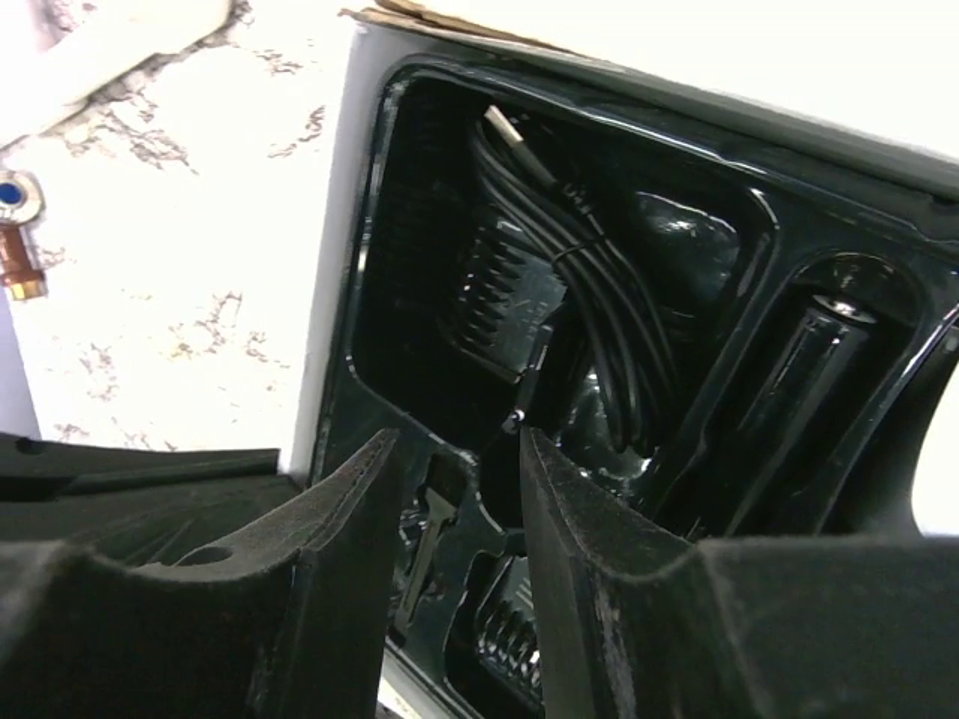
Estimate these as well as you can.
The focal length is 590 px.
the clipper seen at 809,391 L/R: right
